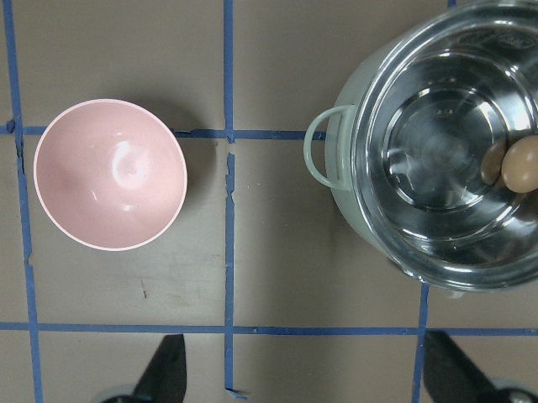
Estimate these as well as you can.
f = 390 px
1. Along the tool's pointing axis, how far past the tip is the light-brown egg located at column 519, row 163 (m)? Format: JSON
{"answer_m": 0.236}
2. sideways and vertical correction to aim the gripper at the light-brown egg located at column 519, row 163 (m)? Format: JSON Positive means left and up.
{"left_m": -0.232, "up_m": 0.071}
